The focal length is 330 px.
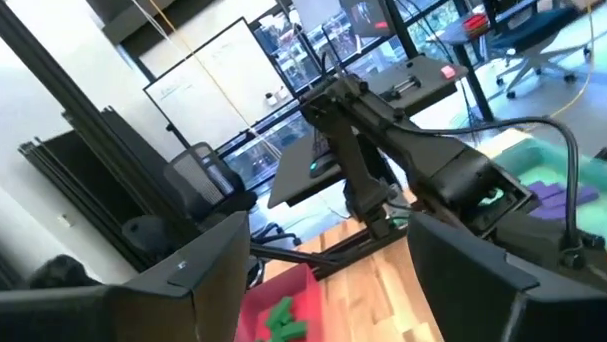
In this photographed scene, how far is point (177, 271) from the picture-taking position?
0.216 ft

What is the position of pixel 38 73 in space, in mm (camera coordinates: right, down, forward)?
(-464, -171, 569)

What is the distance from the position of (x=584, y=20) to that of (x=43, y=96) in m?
4.756

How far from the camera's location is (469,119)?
2631mm

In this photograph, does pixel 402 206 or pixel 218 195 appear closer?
pixel 402 206

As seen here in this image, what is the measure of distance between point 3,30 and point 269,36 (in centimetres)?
284.0

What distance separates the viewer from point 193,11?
3.161 meters

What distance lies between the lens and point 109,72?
3.165 meters

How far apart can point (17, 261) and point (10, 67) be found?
1.570m

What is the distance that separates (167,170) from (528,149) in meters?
2.597

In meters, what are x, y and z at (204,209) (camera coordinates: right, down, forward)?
(-0.815, 0.317, 2.687)

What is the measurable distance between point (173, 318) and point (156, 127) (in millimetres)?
3616

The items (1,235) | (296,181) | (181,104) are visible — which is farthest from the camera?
(181,104)

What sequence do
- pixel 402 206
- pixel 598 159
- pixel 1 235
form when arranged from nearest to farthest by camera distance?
1. pixel 598 159
2. pixel 402 206
3. pixel 1 235

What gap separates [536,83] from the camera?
2618mm

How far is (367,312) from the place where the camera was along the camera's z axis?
1.973ft

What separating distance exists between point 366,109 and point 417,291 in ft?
1.173

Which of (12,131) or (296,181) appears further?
(12,131)

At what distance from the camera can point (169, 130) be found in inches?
131.68

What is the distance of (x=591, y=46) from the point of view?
2.608 meters

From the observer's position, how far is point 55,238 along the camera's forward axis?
2.569 metres

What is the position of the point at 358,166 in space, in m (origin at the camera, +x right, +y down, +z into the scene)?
(0.104, -0.009, 0.613)

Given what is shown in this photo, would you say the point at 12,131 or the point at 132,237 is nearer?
the point at 132,237
